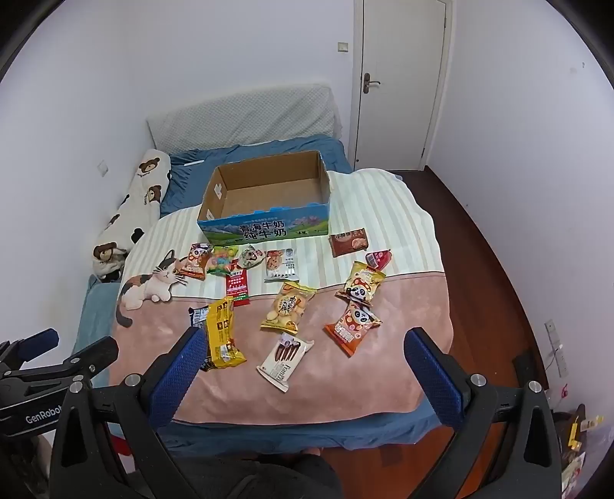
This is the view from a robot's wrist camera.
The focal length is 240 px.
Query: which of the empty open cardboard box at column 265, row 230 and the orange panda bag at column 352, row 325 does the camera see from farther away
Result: empty open cardboard box
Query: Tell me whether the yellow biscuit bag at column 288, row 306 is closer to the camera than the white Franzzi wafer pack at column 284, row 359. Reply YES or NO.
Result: NO
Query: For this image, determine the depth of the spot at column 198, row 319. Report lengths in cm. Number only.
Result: 51
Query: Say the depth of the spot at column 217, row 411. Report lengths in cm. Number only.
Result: 41
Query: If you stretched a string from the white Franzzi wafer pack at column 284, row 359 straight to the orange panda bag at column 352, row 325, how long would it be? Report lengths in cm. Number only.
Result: 16
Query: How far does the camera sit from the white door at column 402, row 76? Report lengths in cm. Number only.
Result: 142
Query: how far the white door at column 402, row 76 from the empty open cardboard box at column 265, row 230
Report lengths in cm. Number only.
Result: 191
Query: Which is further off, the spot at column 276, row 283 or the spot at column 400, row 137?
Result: spot at column 400, row 137
